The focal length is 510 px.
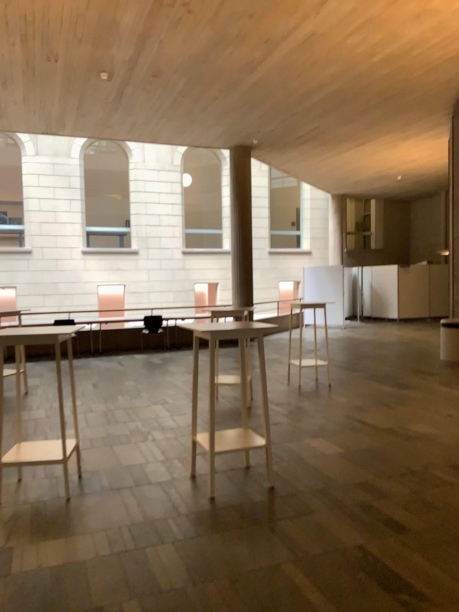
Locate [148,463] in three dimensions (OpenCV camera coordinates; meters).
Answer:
(-0.68, 1.31, 4.18)

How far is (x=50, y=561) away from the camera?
2.74 m

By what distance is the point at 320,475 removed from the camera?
3881mm

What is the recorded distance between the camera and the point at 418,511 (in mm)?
3285

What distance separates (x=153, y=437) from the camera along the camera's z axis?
484cm

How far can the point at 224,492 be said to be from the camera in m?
3.58

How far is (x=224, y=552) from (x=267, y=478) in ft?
3.47

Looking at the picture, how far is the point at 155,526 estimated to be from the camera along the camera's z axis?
3.12 metres

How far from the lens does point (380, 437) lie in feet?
15.5

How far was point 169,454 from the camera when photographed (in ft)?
14.4

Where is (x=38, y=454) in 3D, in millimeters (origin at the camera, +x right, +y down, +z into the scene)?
(-1374, 1072, 3633)

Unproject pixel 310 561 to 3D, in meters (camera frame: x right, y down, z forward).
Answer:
(0.43, 1.36, 2.69)

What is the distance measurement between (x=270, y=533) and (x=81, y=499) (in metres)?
1.36

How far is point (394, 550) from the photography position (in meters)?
2.81
